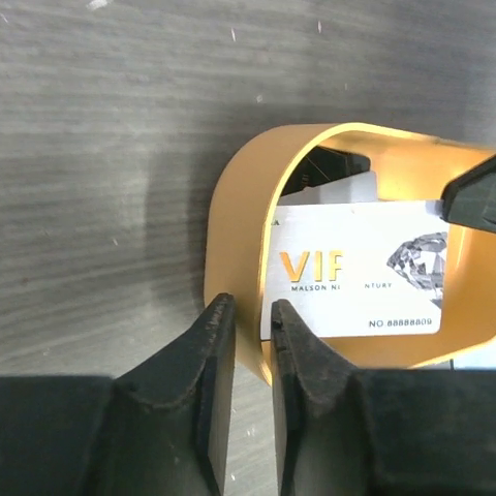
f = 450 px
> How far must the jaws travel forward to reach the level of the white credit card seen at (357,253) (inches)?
0.7 inches
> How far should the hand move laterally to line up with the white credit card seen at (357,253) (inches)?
right by 1.5 inches
